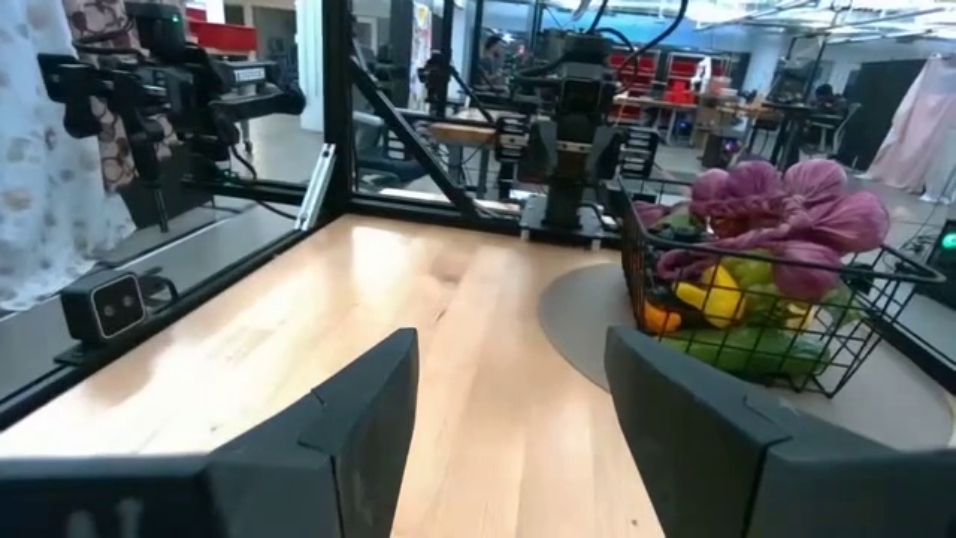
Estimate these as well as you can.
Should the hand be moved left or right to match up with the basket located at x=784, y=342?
Right.
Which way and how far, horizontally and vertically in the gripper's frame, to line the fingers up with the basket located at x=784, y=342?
253 millimeters to the right and 150 millimeters down.
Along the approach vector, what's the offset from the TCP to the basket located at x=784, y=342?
~269 millimeters.
